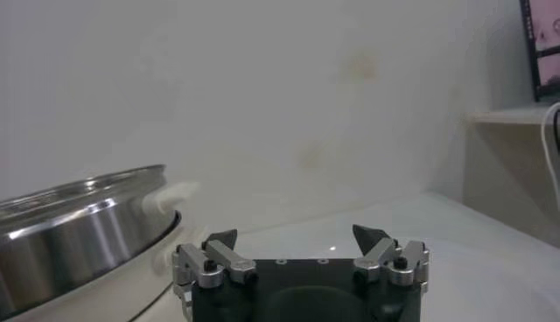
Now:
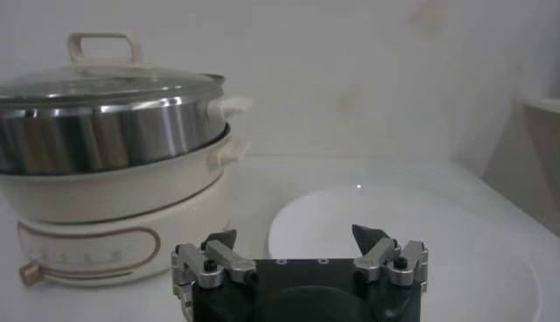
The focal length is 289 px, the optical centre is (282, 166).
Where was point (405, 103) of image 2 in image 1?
[365, 146]
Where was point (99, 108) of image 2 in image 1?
[7, 236]
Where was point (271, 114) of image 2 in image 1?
[236, 187]
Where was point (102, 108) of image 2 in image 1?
[12, 235]
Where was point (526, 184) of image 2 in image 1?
[506, 195]
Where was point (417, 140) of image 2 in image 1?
[388, 178]
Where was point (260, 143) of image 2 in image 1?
[232, 220]
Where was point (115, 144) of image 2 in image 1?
[32, 273]
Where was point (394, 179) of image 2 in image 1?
[376, 225]
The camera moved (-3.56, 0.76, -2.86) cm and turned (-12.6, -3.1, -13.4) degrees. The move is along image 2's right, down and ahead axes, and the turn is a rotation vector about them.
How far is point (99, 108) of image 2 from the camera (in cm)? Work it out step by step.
Same point in image 1: (7, 236)
Lens distortion: small
Without the rotation = (7, 236) rotated by (12.6, 3.1, 13.4) degrees = (35, 110)
Parallax in x = 35 - 99 = -64 px
Pixels from centre = 35 - 282 = -247 px
Depth = (focal length · move right - pixels from centre · move ahead) / parallax = (289 · (-3.56) - (-247) · (-2.86)) / (-64) = (-1028.84 - 706.42) / (-64) = -1735.26 / (-64) = 27.1 cm
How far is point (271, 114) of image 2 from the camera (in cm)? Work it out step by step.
Same point in image 1: (236, 187)
Lens distortion: small
Without the rotation = (236, 187) rotated by (12.6, 3.1, 13.4) degrees = (255, 114)
Parallax in x = 255 - 271 = -16 px
Pixels from centre = 255 - 282 = -27 px
Depth = (focal length · move right - pixels from centre · move ahead) / parallax = (289 · (-3.56) - (-27) · (-2.86)) / (-16) = (-1028.84 - 77.22) / (-16) = -1106.06 / (-16) = 69.1 cm
